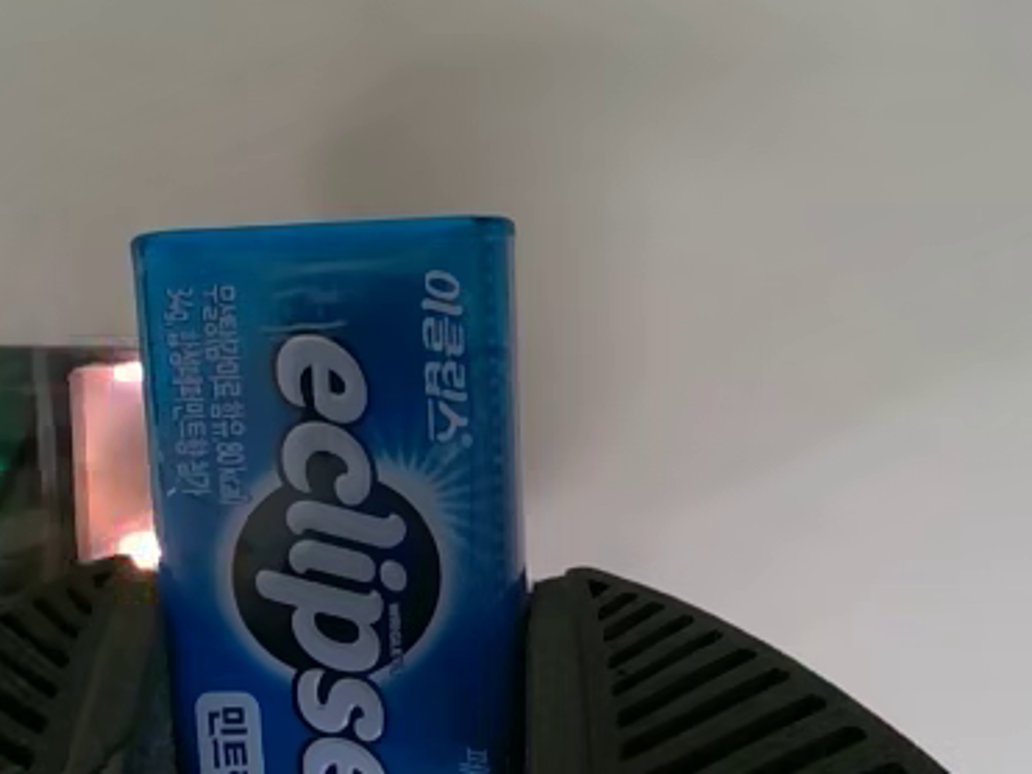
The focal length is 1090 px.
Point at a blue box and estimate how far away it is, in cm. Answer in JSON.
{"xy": [329, 360], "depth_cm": 10.7}
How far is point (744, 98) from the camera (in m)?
0.140
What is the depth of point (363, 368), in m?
0.108
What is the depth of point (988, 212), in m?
0.147
